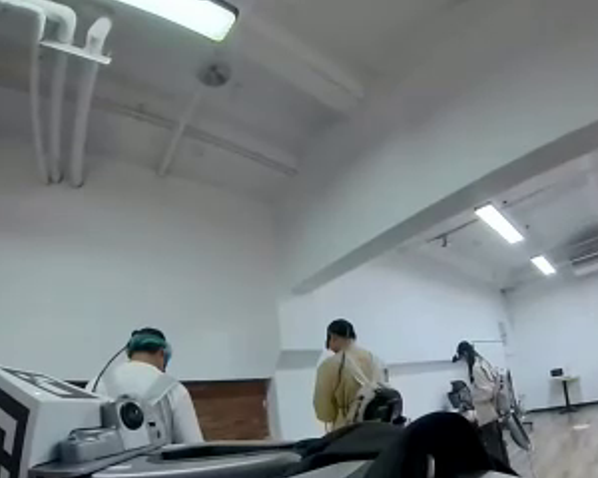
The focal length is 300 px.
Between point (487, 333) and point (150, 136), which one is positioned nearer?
point (150, 136)

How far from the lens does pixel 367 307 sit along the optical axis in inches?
124.70

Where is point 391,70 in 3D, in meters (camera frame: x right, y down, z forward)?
(0.604, -1.277, 2.123)

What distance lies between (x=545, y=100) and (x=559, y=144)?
24.7 centimetres

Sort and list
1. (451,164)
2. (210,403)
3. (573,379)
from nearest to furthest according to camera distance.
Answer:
(451,164)
(210,403)
(573,379)

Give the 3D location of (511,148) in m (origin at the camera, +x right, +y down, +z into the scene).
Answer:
(0.982, -0.500, 1.239)

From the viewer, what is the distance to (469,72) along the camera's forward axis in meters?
1.550

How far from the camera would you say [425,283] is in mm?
3945

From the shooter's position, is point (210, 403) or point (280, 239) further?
point (280, 239)

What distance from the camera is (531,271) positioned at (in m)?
4.595

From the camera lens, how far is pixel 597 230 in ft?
12.023

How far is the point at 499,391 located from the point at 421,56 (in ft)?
9.230

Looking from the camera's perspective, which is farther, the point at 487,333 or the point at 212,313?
the point at 487,333

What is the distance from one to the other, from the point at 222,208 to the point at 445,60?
213.5 centimetres

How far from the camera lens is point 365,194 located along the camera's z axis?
208.3cm

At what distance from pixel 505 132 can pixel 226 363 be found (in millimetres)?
2397

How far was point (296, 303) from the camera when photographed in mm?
2714

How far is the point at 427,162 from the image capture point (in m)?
1.676

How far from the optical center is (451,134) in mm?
1572

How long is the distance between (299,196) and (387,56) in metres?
1.345

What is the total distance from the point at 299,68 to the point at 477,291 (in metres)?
4.685

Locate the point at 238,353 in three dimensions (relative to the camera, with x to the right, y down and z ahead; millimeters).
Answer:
(-512, 877, 2347)

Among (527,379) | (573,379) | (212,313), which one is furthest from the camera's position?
(527,379)
